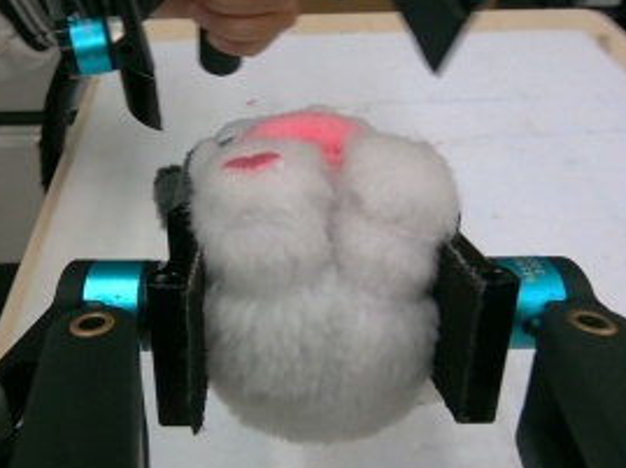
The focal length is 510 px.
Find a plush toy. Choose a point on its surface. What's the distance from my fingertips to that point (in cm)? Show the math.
Where the fingertips would meet: pixel (296, 247), depth ≈ 11.2 cm
Plush toy: pixel (322, 196), depth ≈ 8.3 cm
Ahead = object depth - fingertip depth = 8.3 - 11.2 = -2.9 cm
Right of the fingertips ≈ 0.2 cm
Down from the fingertips ≈ -1.0 cm
Straight-line distance = √(ahead² + right² + down²) = √((-2.9)² + 0.2² + (-1.0)²) = 3.1 cm
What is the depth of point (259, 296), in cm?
8.0
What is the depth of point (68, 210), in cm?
36.4
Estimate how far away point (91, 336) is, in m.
0.07
